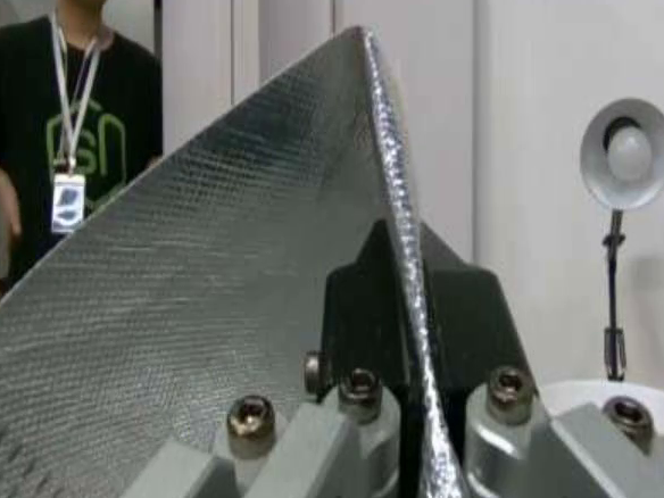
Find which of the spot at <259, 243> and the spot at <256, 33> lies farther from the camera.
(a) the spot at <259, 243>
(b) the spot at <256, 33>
b

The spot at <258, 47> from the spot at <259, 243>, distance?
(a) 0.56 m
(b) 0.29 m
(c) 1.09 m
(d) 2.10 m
c

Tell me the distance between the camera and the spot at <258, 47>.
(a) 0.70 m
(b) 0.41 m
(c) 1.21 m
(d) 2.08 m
c

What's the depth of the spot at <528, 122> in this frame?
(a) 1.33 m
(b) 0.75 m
a

